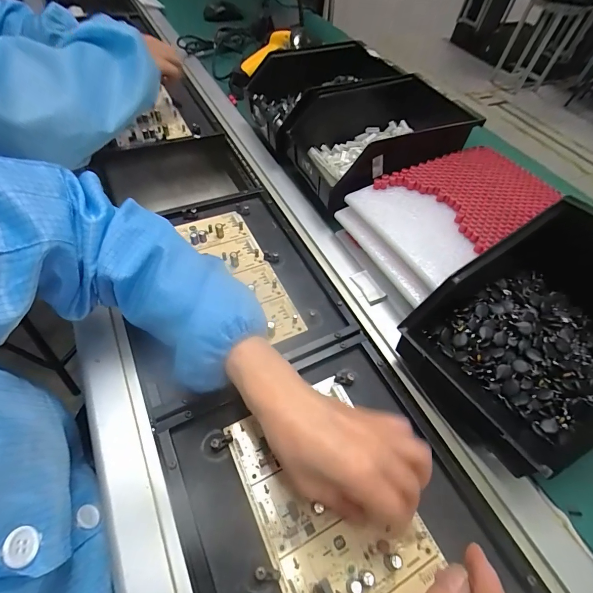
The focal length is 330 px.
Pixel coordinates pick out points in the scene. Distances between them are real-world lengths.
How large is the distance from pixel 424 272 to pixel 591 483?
9.45 inches

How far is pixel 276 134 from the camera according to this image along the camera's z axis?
1.664 ft

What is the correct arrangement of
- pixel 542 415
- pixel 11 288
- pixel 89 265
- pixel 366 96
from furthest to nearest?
pixel 366 96
pixel 542 415
pixel 89 265
pixel 11 288

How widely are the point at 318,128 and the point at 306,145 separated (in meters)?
0.03

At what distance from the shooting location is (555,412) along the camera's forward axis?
0.30 metres

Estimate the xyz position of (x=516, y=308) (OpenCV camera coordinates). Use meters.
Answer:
(0.228, 0.013, 0.343)

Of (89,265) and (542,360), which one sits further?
(542,360)

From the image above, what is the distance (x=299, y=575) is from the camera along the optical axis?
25.6 centimetres

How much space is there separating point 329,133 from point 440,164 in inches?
6.98

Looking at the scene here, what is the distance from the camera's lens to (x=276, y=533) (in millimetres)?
270

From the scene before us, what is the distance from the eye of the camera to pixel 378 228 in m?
0.39

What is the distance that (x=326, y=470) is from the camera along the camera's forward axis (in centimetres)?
22.4

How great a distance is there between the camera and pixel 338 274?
0.42 meters

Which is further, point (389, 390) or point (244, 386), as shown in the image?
point (389, 390)

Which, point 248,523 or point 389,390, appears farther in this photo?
point 389,390

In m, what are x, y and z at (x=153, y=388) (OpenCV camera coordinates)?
(-0.139, 0.090, 0.323)

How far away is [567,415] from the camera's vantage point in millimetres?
301

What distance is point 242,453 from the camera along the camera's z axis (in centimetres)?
30.2

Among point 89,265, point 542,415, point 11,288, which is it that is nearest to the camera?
point 11,288

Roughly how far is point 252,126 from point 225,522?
598 mm

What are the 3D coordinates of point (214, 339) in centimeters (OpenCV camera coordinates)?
(-6.2, 3.3, 25.0)

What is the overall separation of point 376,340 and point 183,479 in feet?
0.77

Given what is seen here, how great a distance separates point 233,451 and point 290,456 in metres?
0.09
